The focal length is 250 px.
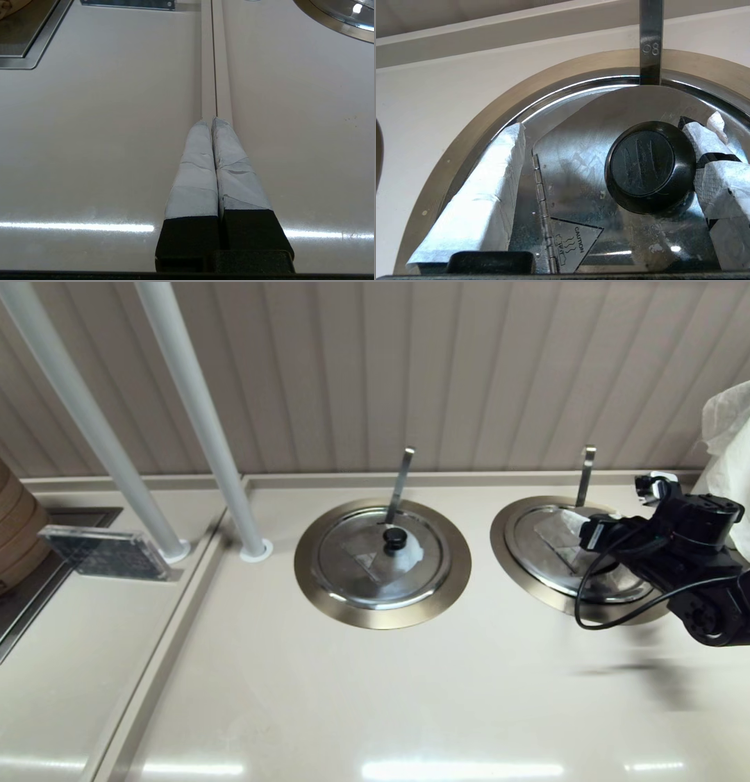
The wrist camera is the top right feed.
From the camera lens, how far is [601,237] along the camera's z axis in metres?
0.117

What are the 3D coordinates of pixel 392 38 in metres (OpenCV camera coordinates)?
(-0.196, -0.118, 0.303)

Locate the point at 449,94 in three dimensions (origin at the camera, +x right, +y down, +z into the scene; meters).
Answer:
(-0.118, -0.048, 0.271)

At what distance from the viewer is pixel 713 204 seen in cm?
8.4

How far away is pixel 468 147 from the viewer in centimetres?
21.5

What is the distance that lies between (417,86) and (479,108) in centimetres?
9.6

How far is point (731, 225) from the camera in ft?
0.244

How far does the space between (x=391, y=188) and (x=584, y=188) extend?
17.6 cm

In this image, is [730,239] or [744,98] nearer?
[730,239]

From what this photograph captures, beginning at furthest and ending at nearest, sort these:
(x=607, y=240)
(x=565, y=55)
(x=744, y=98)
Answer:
(x=565, y=55)
(x=744, y=98)
(x=607, y=240)

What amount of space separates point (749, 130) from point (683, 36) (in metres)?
0.115

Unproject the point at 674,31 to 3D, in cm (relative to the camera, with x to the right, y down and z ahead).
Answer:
(10.8, -10.5, 23.4)

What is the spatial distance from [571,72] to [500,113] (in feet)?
0.242

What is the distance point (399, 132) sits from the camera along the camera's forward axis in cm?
25.5

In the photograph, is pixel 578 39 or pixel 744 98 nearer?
pixel 744 98

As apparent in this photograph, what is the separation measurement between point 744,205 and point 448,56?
0.325 meters

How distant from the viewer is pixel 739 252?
70mm

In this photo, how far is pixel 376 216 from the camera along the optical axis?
202mm

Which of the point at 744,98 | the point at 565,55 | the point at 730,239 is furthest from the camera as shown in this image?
the point at 565,55

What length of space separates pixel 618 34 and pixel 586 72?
0.065 m

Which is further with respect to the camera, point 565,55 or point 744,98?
point 565,55

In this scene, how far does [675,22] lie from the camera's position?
0.238 meters

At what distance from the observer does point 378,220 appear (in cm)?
19.9
